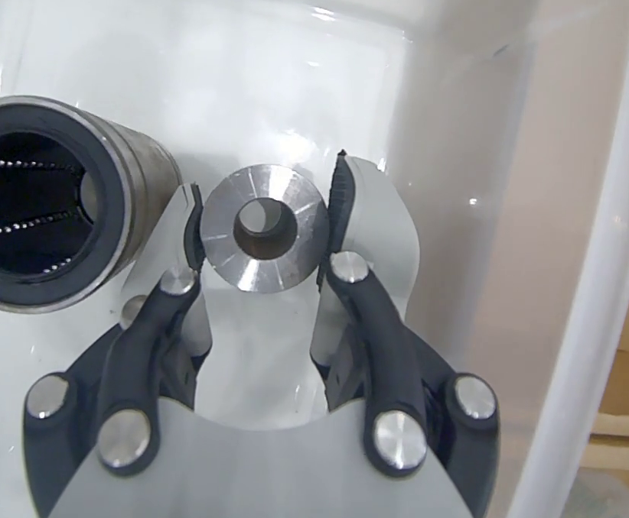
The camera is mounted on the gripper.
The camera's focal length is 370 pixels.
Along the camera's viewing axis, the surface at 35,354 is 154mm out.
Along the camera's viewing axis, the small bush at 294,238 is 107mm out.
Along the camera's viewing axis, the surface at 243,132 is 146mm out.
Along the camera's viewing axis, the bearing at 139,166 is 91mm out.
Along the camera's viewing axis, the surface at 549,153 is 83mm out.
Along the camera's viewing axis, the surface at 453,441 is 72mm out.
